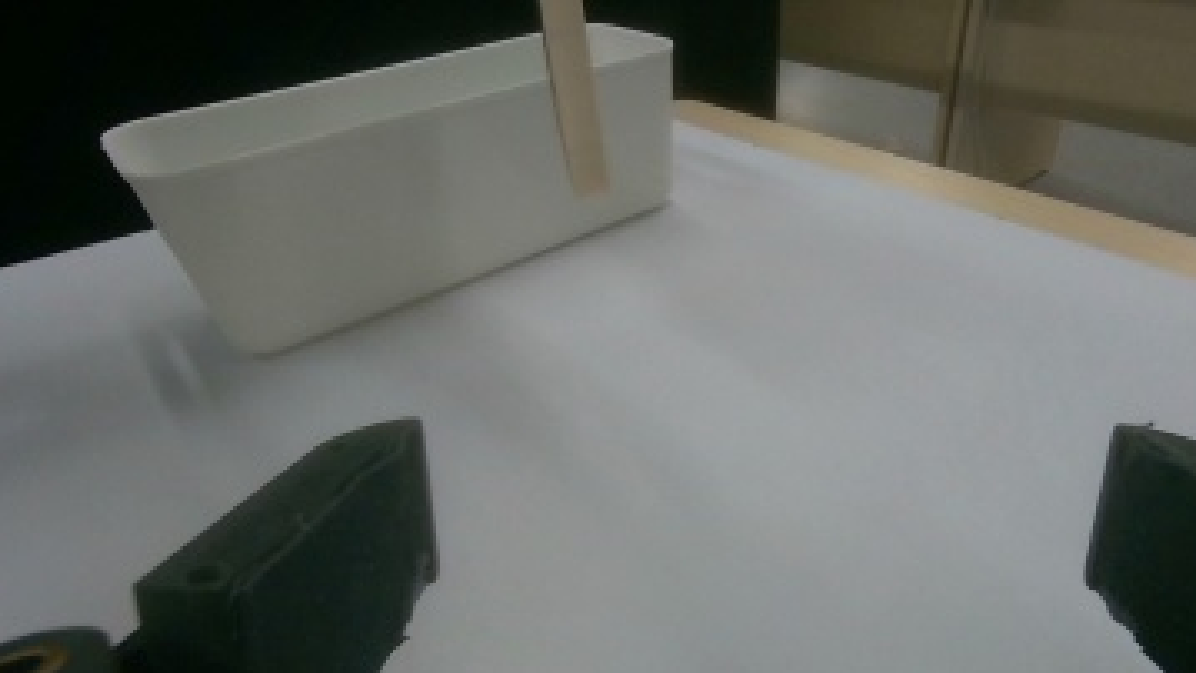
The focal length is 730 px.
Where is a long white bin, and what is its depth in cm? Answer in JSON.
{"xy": [341, 191], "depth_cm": 32.9}
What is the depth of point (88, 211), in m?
0.554
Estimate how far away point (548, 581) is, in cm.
23.7
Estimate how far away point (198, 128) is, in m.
0.370
